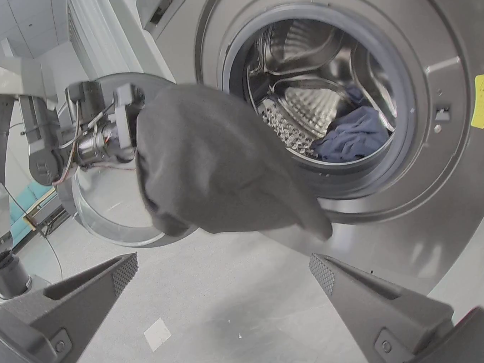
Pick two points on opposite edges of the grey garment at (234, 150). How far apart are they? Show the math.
Real size ≈ 12.3 cm
Endpoints: (233, 231), (235, 97)
Size in pixels = √((235 - 233)² + (231 - 97)²) = 134 px
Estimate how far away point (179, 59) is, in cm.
37.7
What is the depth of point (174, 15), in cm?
29.5
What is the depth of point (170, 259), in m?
0.750
